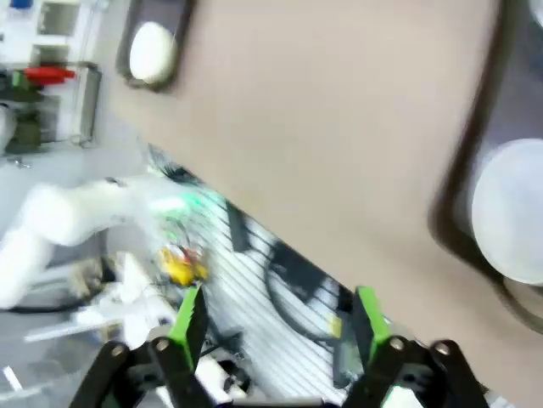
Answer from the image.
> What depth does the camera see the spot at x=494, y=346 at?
251 mm.
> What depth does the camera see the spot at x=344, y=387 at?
515 mm.
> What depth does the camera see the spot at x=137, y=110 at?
649 mm.
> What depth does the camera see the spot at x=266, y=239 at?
649 mm.
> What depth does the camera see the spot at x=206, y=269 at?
820 mm.
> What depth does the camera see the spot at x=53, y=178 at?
3294 mm.
